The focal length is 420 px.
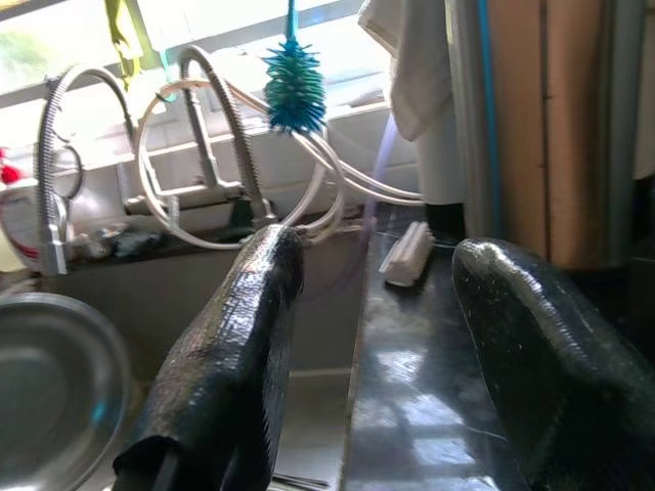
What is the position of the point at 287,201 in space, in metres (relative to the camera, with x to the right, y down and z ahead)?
(-0.054, -0.047, 0.540)

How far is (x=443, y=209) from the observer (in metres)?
0.40

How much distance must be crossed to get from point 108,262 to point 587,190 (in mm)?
562

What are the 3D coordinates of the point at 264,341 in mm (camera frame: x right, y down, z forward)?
(-9, 16, 61)

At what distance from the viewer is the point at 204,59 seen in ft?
1.32

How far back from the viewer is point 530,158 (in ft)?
0.81

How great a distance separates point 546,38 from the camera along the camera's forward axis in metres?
0.22

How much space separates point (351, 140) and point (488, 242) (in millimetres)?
434

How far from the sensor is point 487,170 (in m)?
0.27

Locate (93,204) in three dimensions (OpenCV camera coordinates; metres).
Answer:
(-0.346, -0.048, 0.598)

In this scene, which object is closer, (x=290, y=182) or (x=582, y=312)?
(x=582, y=312)

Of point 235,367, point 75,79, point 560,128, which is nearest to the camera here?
point 235,367

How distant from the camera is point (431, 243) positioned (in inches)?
14.42

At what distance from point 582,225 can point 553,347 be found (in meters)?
0.23

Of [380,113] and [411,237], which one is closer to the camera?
[411,237]

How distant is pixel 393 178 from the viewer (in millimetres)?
480

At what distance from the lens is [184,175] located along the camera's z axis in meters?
0.55

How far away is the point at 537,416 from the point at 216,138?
516 millimetres

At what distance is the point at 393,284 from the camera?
327mm

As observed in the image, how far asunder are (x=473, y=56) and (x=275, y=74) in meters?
0.18

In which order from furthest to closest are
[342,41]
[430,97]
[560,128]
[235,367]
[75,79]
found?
[342,41] → [75,79] → [430,97] → [560,128] → [235,367]

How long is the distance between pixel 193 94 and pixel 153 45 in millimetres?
127
